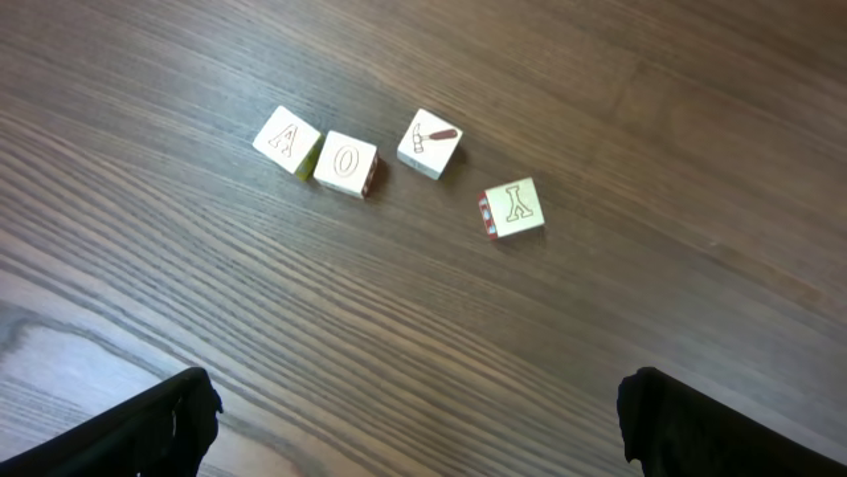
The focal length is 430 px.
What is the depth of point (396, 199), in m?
0.285
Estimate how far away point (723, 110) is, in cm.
29.8
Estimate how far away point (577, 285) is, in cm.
29.1
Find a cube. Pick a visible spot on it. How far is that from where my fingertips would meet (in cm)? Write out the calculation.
Where the fingertips would meet: pixel (419, 391), depth ≈ 9.5 cm
Cube: pixel (287, 141), depth ≈ 25.4 cm
Forward = object depth − fingertip depth = 25.4 − 9.5 = 15.9 cm
Right of the fingertips ≈ -8.0 cm
Down from the fingertips ≈ -9.2 cm
Distance = √(forward² + right² + down²) = √(15.9² + (-8.0)² + (-9.2)²) = 20.0 cm
